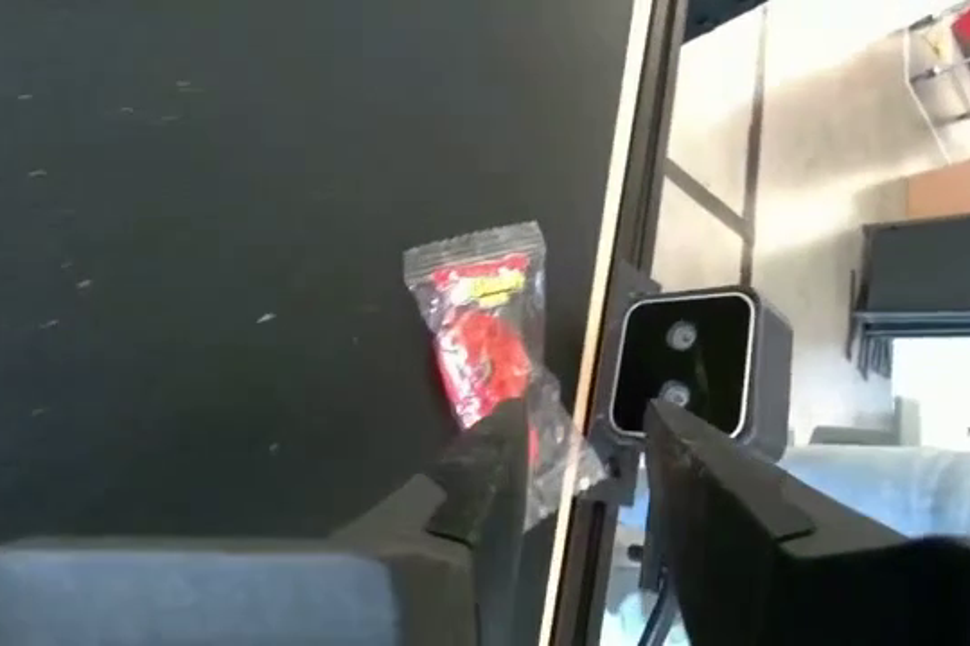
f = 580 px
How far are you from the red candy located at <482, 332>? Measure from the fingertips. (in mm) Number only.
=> 50
